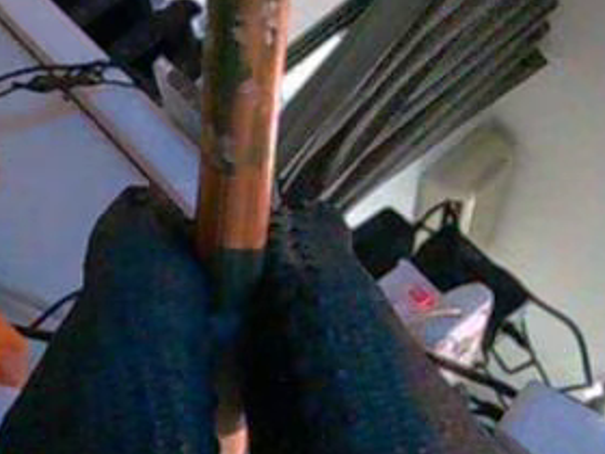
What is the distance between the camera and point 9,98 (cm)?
65.0 centimetres.
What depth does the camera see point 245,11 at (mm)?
72 millimetres.
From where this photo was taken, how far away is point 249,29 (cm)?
7.3 centimetres.
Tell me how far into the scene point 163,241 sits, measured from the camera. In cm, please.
8.1 centimetres.
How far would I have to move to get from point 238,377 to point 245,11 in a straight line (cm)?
3.7 centimetres.
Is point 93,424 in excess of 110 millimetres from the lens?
Nope.
